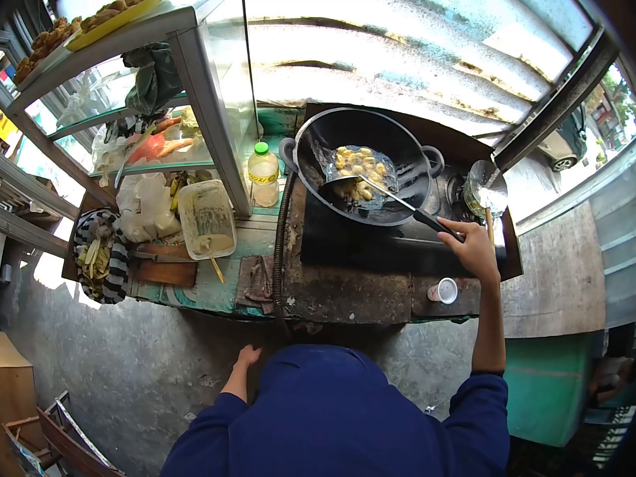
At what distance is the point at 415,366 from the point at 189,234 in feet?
4.87

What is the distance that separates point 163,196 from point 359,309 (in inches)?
25.46

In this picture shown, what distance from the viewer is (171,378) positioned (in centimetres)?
108.3

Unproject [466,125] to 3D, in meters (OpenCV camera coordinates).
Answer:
(0.516, -0.388, 0.659)

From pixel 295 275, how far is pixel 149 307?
47.23 inches

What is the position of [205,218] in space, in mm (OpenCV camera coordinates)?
(-318, -60, 642)

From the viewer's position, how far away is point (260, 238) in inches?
26.98

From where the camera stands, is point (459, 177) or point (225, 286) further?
point (459, 177)

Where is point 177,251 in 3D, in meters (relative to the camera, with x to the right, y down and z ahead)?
(-0.403, 0.035, 0.623)

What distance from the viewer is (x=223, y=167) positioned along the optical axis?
45.4 cm

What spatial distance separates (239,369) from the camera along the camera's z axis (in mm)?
523

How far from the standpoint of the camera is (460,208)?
0.72m

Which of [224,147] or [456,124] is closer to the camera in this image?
[224,147]

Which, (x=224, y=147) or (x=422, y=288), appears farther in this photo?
(x=422, y=288)

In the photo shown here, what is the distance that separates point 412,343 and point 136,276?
150.5 cm

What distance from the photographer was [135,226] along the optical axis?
1.932ft

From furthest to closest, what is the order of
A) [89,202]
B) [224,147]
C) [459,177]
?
[459,177] → [89,202] → [224,147]

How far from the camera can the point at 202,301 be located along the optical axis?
0.61 metres

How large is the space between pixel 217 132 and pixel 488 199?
2.585 feet

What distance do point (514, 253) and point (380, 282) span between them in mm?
527

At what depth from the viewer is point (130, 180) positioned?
60.0 cm

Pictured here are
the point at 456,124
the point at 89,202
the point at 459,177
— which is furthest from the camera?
the point at 459,177

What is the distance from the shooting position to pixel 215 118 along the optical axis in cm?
32.8
